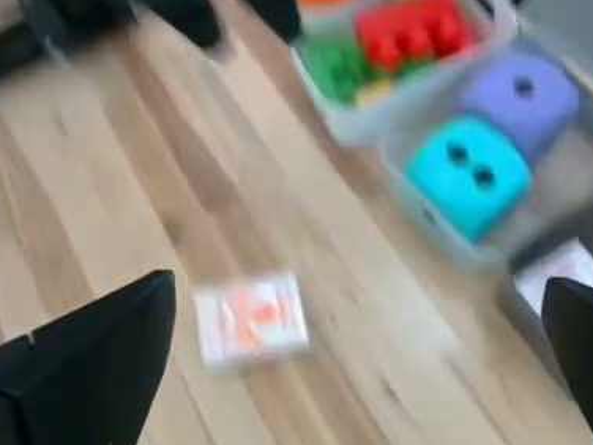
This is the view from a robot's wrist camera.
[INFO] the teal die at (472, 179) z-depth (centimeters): 40.2
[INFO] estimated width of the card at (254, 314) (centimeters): 9.3
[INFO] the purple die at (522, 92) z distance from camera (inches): 17.0
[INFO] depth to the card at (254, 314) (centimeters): 44.4
